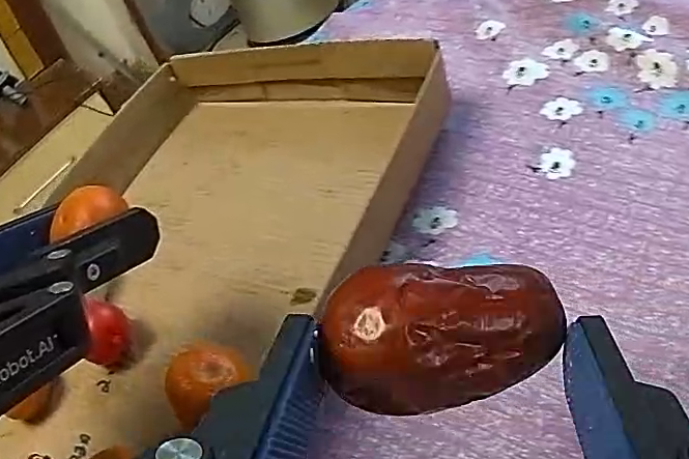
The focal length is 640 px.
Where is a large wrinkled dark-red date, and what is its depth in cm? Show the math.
Position in the image: (414, 339)
Endpoints: (442, 267), (442, 408)
Span in the image = 408 − 267 = 141 px
Real span ≈ 2.7 cm
Distance from the camera = focal length × real span / span in the image = 640 × 2.7 / 141 = 12.3 cm
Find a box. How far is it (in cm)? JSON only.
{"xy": [277, 166], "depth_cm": 34.7}
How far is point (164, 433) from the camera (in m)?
0.231
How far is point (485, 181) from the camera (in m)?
0.315
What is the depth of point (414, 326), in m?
0.113
